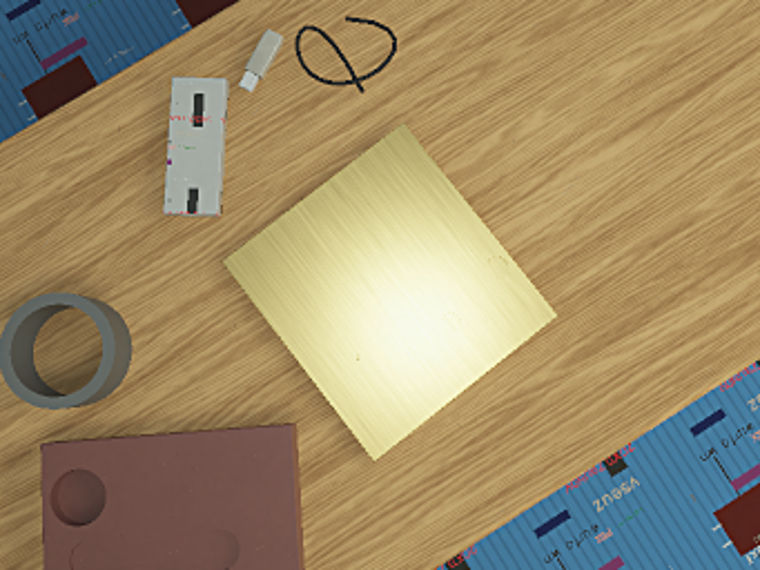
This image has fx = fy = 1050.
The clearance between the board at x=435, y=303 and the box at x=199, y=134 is 3.4 cm.
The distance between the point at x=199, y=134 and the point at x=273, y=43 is 10.4 cm.
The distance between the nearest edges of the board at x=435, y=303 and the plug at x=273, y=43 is 10.7 cm.
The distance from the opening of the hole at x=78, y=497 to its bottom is 1.8 cm.
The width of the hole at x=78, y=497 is 4.6 cm.
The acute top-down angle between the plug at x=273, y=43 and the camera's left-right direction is 62 deg.
